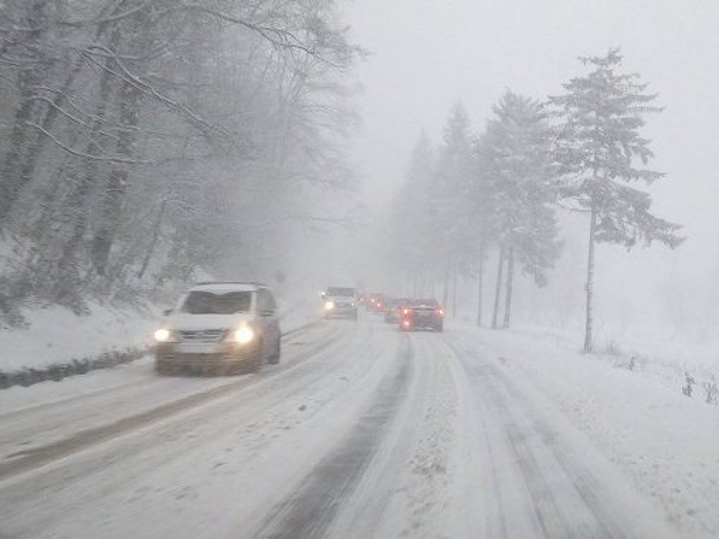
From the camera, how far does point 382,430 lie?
693cm

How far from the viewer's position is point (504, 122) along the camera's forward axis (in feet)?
111

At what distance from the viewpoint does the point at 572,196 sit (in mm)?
23933

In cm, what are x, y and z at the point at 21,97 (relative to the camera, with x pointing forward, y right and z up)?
(938, -513, 264)

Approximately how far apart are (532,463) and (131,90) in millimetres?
11049

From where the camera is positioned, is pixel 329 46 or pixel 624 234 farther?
pixel 624 234

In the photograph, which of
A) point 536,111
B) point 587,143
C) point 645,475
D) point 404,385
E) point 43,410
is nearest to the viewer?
point 645,475

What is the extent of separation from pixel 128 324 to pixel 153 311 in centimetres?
374

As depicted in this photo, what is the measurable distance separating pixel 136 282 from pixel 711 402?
58.5ft

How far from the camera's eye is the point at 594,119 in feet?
76.8

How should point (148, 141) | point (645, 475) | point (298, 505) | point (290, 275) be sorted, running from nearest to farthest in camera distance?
point (298, 505), point (645, 475), point (148, 141), point (290, 275)

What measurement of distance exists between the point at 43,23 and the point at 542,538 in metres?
8.35

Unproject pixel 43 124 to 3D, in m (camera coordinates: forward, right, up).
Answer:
(12.53, -6.43, 2.97)

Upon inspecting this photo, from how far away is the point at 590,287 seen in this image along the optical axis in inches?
935

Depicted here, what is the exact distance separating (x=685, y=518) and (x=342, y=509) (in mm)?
2501

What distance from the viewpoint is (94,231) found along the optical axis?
1537 centimetres

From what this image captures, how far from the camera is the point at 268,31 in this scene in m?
11.4

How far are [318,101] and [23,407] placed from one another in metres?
29.7

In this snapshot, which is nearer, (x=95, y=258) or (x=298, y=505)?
(x=298, y=505)

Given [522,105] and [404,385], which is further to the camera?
[522,105]

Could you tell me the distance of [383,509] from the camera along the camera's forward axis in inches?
168

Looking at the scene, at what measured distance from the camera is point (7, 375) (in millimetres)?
9187

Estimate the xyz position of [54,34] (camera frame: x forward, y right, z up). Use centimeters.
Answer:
(868, -430, 333)
